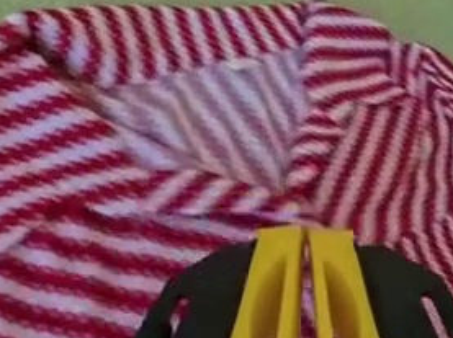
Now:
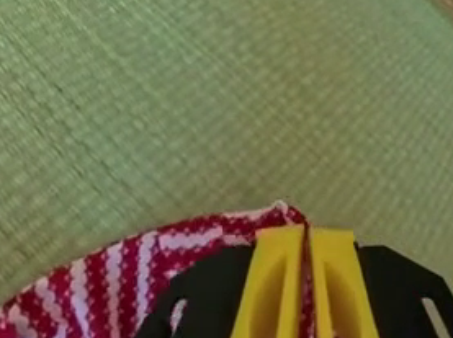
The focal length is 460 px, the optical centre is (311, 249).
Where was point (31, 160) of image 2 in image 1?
[388, 14]
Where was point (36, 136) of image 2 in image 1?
[389, 7]
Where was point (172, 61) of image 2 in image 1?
[445, 17]
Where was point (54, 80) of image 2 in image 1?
out of view
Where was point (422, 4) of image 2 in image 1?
out of view
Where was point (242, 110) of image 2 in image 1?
out of view
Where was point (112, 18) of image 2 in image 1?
out of view
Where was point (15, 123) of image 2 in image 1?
out of view
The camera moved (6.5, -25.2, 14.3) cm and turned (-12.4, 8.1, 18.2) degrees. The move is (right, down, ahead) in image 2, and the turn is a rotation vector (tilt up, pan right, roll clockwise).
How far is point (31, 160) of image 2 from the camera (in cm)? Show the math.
Same point in image 1: (388, 14)
Lens distortion: too large to triangulate
Depth by eye ~ 18.7 cm
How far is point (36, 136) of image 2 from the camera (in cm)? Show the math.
Same point in image 1: (389, 7)
Lens distortion: too large to triangulate
Depth by eye ~ 19.2 cm
